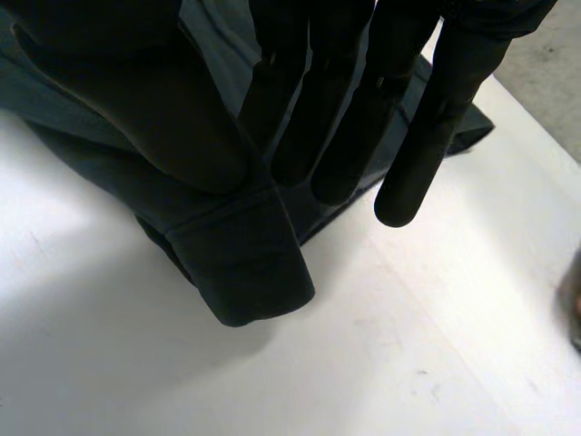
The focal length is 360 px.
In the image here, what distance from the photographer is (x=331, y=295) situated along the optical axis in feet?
0.619

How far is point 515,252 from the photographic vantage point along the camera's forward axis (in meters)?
0.306

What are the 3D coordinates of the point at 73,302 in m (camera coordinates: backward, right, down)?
(-0.131, -0.079, 0.032)

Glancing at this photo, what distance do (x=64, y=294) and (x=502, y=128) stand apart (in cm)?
52.1

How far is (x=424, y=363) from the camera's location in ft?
0.638

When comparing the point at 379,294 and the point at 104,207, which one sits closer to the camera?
the point at 104,207

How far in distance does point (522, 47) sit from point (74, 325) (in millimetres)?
713

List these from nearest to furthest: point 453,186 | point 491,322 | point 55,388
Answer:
point 55,388 < point 491,322 < point 453,186

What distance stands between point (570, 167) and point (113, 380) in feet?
2.148

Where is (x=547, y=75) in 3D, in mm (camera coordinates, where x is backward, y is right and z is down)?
(-566, 416, -222)

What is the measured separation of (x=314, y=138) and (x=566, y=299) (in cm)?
30.5

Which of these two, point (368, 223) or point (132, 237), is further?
point (368, 223)

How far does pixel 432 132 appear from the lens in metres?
0.118

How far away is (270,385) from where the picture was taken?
0.149 meters

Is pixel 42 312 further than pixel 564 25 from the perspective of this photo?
No

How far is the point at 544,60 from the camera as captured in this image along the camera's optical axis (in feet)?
1.844

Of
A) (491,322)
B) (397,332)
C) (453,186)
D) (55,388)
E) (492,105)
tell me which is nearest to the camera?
(55,388)

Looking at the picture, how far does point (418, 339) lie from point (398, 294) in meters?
0.027

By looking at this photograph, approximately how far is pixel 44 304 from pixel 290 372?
0.329 ft

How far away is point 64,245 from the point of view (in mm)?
140

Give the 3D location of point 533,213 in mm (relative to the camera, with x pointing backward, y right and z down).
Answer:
(-367, 255, -1)

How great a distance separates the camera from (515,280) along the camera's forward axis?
28.2 centimetres

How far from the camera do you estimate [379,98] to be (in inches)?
4.91
